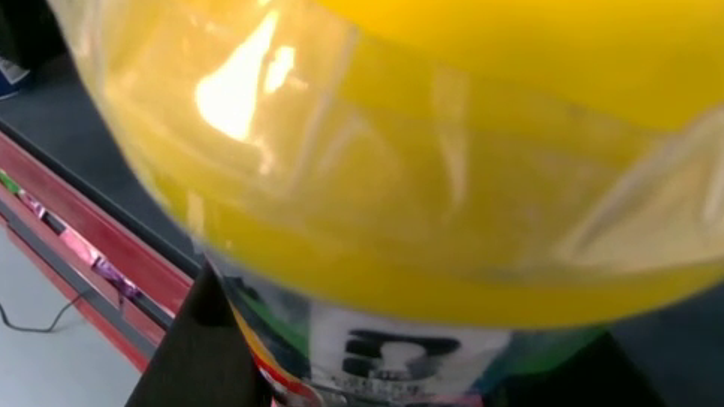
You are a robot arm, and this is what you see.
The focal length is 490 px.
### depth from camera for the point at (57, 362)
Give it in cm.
122.3 cm

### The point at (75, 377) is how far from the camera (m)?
1.198 m

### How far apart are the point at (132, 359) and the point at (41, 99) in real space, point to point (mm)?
868 mm

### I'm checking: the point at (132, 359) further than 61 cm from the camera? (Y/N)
Y

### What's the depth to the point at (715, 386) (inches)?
9.8 in

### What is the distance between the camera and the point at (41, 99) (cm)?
45.0 cm

